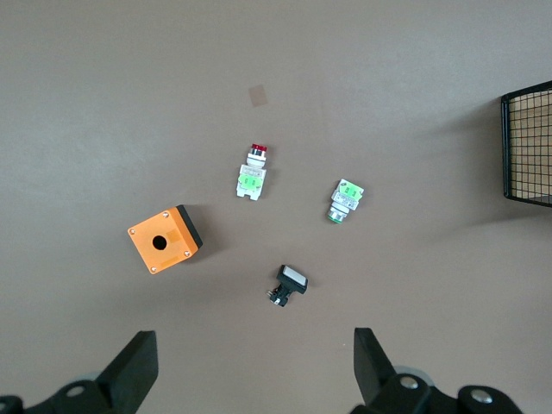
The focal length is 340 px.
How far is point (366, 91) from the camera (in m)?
0.503
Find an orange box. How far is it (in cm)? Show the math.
Position in the image: (166, 239)
Edge pixels: (139, 253), (193, 226)
Span in pixels = sqrt((193 - 139)^2 + (253 - 226)^2) = 60 px
Actual span ≈ 8.9 cm
Depth = focal length * actual span / span in pixels = 340 * 8.9 / 60 = 50.4 cm
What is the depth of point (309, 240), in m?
0.544
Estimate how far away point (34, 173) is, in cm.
54.4
